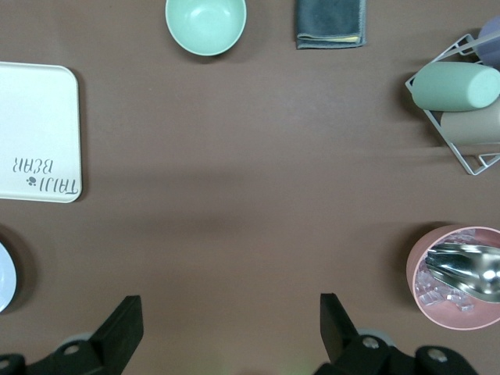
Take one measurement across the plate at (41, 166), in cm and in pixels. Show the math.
True span ≈ 26.6 cm
Edge pixels: (41, 65), (41, 200)
Span in the image = 200 − 65 = 135 px
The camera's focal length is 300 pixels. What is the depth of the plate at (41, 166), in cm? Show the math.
Distance from the camera = focal length × true span / span in the image = 300 × 26.6 / 135 = 59.1 cm
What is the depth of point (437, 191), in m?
0.59
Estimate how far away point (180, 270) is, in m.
0.64
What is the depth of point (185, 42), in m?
0.53
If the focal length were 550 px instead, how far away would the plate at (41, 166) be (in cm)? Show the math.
Distance from the camera = focal length × true span / span in the image = 550 × 26.6 / 135 = 108.4 cm
